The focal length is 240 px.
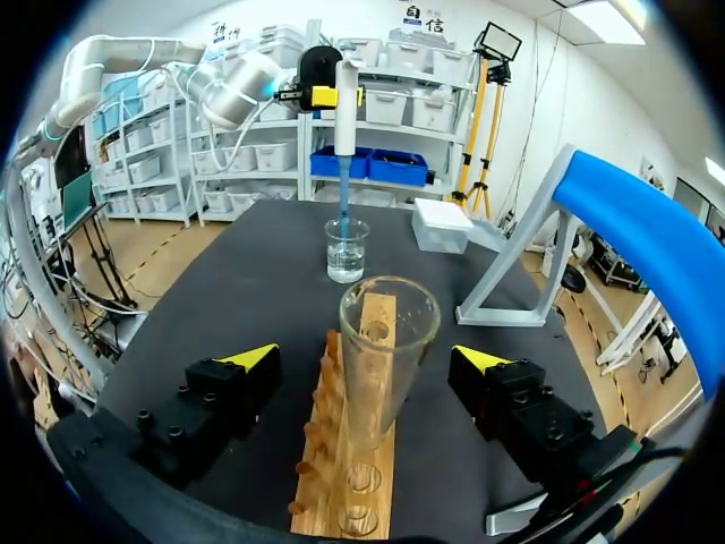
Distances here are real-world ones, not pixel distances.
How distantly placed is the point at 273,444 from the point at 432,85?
2180mm

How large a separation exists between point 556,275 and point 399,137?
208.8cm

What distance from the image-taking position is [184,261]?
1547 millimetres

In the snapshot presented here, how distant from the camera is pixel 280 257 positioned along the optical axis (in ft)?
1.352

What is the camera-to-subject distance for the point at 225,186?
203.3 cm

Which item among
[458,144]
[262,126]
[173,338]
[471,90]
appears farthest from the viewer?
[458,144]

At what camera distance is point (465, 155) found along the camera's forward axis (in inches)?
56.06

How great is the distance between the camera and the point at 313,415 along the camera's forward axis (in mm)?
189

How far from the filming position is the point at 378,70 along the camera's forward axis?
3.938ft

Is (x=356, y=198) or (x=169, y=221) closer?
(x=356, y=198)

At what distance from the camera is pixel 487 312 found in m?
0.316

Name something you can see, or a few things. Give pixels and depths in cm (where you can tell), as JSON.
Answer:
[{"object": "upright clear test tube", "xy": [385, 341]}, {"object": "pipette", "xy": [346, 108], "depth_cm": 22.7}]

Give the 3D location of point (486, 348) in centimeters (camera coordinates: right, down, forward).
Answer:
(16.0, 11.3, 27.9)

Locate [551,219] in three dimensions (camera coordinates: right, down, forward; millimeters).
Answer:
(2144, -527, 2150)

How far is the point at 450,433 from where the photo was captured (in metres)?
0.187

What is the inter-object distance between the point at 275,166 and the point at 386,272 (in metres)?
1.678

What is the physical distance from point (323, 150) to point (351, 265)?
183.1cm

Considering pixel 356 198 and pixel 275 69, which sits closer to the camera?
pixel 275 69
